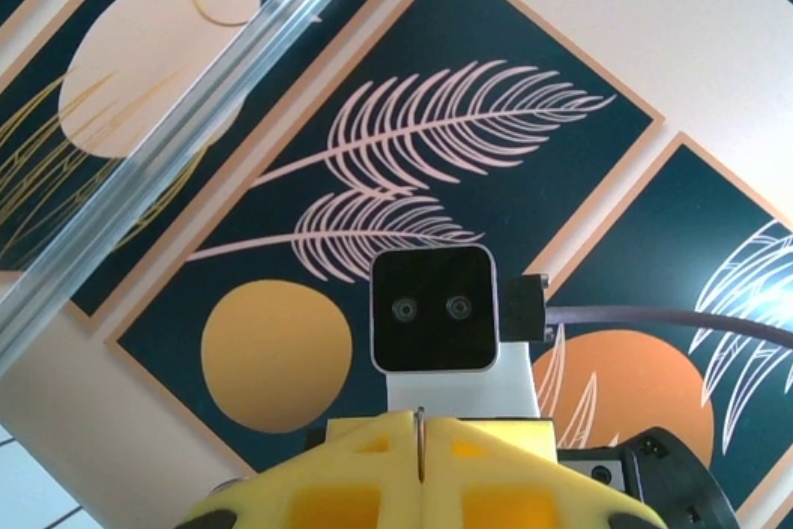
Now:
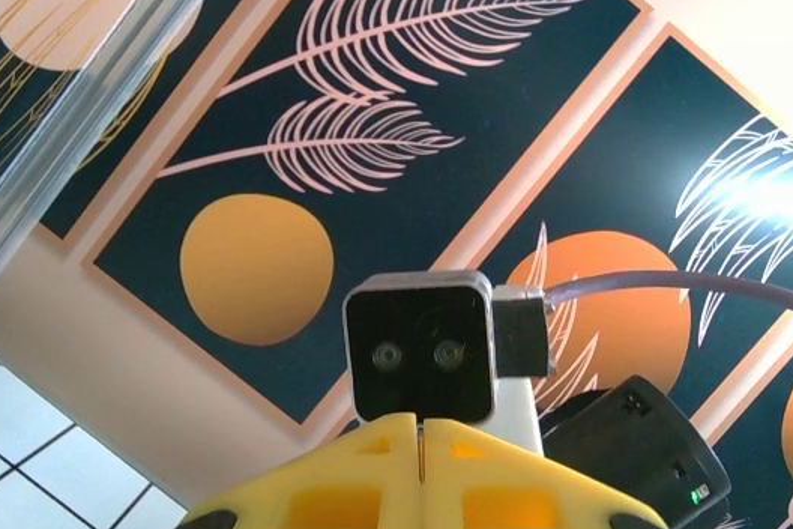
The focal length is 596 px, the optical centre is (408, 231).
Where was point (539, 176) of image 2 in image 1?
[557, 273]
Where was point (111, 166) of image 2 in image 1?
[145, 248]
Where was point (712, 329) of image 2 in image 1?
[736, 437]
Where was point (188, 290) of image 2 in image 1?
[207, 374]
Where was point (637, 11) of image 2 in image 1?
[650, 120]
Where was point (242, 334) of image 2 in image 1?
[256, 420]
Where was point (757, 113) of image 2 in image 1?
[771, 218]
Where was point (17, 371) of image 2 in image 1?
[30, 448]
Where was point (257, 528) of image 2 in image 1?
on the gripper
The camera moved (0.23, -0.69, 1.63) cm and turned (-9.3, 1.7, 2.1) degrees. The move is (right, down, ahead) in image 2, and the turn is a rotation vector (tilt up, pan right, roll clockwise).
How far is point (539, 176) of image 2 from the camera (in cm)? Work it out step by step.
In image 1: (557, 273)
Lens distortion: small
With the camera's turn undone = (557, 273) rotated by (9.3, -1.7, -2.1) degrees = (538, 171)
Shift in y = 171 - 176 = -5 px, too small to triangulate
Estimated depth ≈ 67.0 cm
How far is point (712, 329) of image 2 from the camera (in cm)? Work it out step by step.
In image 1: (736, 437)
Lens distortion: small
With the camera's turn undone = (736, 437) rotated by (9.3, -1.7, -2.1) degrees = (706, 320)
Shift in y = 320 - 329 = -9 px, too small to triangulate
Estimated depth ≈ 68.4 cm
